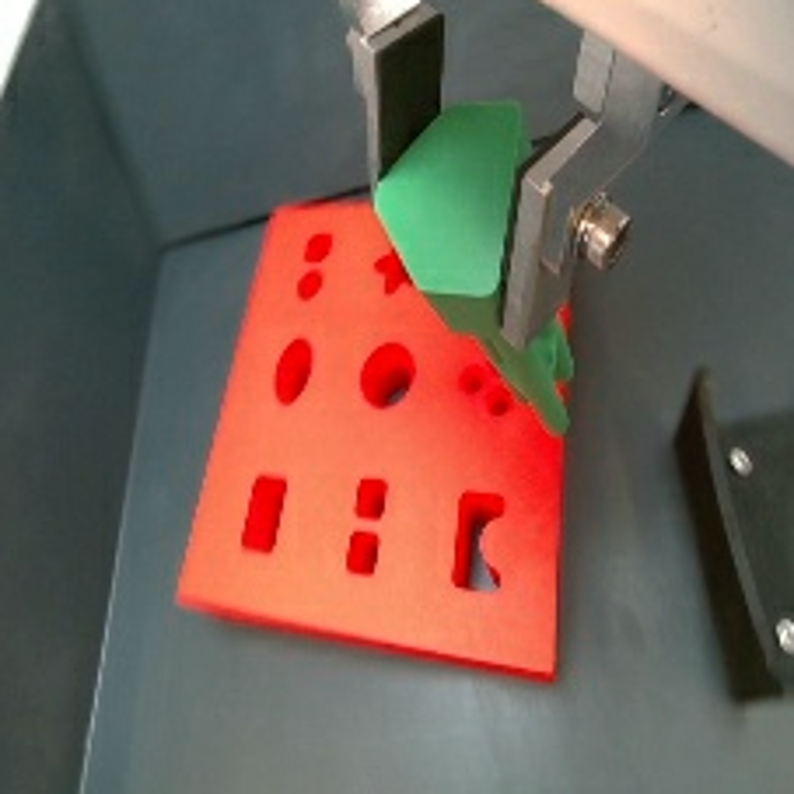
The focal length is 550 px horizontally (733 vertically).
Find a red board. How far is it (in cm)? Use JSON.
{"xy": [365, 452], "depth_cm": 34.5}
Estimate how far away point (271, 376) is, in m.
0.382
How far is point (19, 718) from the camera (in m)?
0.339
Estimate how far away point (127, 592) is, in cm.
40.2
